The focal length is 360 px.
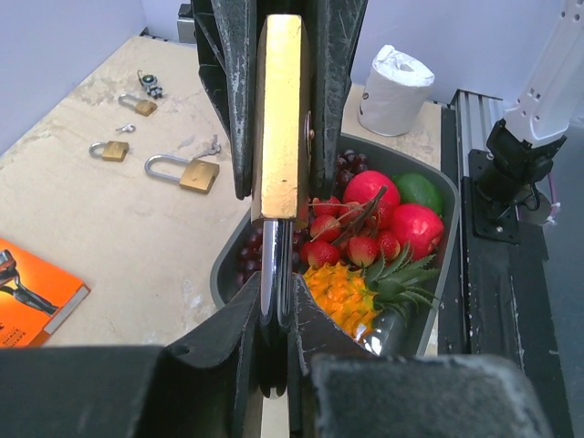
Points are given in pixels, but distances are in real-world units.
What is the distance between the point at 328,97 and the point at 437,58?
0.753 meters

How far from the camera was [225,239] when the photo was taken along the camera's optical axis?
507 millimetres

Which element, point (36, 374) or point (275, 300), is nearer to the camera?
point (36, 374)

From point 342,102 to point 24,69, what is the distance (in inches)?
26.62

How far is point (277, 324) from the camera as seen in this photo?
105 mm

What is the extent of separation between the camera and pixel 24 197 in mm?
516

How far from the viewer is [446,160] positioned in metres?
0.655

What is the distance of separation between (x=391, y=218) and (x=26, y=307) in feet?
1.475

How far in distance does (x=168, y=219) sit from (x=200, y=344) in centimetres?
47.3

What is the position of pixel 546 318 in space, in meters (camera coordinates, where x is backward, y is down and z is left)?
(-0.472, 0.129, -0.334)

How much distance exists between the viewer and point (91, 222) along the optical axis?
1.649 ft

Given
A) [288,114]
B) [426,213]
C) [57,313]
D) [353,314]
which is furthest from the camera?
[426,213]

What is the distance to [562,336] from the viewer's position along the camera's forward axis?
18.08 inches

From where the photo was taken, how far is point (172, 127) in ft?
2.072

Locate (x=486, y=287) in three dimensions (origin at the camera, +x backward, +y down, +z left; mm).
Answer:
(-495, 93, -265)

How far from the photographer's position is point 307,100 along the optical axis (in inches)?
4.02

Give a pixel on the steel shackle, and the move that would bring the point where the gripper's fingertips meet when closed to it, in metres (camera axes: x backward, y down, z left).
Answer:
(275,265), offset (0.044, -0.012, -0.002)

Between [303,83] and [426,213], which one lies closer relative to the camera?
[303,83]
